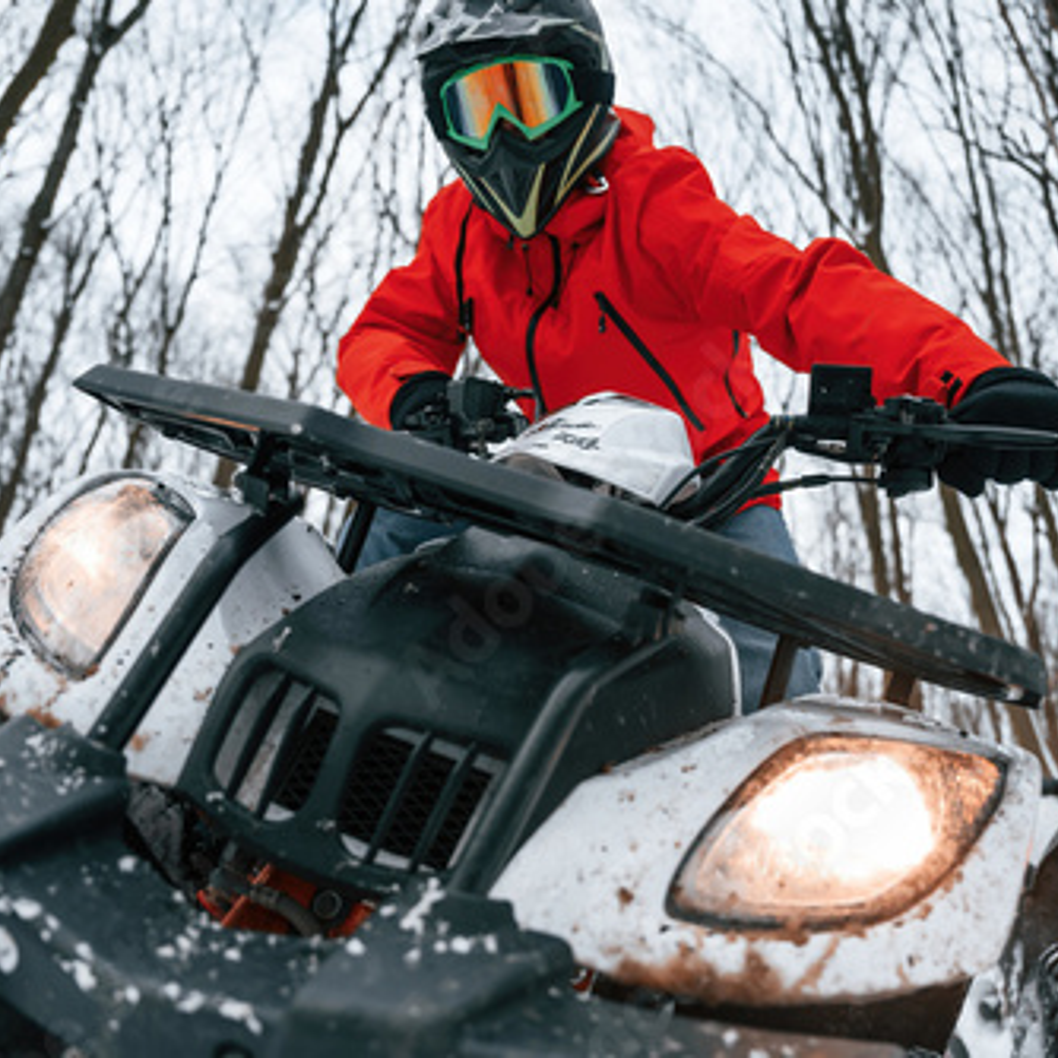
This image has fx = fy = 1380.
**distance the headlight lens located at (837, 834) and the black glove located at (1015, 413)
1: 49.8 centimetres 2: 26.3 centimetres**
1

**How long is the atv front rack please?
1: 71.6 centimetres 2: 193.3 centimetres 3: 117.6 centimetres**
1

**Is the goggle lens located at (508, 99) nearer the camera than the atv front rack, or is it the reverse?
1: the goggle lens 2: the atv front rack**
2

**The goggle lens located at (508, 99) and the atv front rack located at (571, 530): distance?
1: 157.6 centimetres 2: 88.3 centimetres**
2

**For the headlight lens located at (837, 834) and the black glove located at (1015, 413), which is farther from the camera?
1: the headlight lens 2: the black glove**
2

